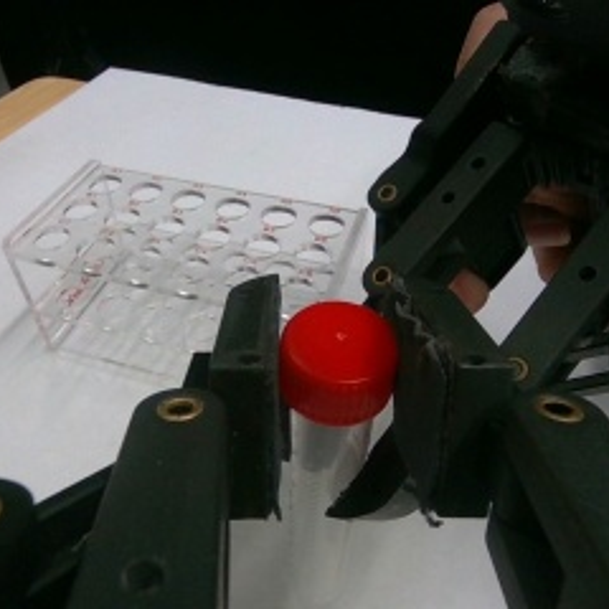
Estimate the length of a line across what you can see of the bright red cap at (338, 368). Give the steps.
Physical size ≈ 2.2 cm
Endpoints: (338, 303), (338, 425)
Size in the image = 425 - 303 = 122 px
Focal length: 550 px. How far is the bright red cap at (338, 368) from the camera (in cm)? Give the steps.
Distance = focal length · physical size / size in the image = 550 · 2.2 / 122 = 9.9 cm
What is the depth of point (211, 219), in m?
0.265
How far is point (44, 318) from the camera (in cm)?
30.8
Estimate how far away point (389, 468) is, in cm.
11.2
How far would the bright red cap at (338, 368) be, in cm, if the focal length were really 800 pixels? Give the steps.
Distance = focal length · physical size / size in the image = 800 · 2.2 / 122 = 14.4 cm
